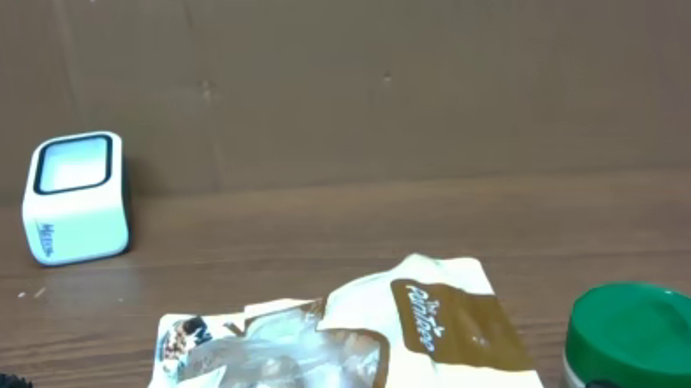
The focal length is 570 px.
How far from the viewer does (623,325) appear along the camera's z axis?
0.266 metres

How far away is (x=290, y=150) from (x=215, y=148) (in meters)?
0.084

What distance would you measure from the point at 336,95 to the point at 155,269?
0.253 m

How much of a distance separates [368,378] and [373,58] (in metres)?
0.377

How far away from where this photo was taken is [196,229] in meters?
0.561

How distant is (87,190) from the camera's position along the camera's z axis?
50.7 centimetres

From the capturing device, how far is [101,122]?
61.7cm

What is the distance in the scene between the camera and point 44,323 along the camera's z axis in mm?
430

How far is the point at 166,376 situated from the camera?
0.343 meters

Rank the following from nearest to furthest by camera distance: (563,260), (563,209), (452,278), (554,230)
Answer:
(452,278) < (563,260) < (554,230) < (563,209)

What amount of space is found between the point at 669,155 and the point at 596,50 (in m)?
0.141

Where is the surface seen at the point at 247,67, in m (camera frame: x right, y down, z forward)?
(-0.103, -0.131, 0.588)

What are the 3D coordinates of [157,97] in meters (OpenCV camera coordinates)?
(-0.204, -0.104, 0.603)

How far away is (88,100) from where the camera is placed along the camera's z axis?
60.8cm

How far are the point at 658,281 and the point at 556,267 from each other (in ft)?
0.227

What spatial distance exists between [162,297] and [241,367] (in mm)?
171

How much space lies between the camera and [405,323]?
29.8 cm

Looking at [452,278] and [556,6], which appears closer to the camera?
[452,278]

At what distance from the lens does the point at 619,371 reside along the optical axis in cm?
24.8

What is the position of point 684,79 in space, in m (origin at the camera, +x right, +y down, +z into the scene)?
(0.330, -0.112, 0.581)

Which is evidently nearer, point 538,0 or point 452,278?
point 452,278

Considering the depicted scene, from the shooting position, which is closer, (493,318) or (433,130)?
(493,318)

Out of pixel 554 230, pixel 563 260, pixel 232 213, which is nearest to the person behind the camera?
pixel 563 260
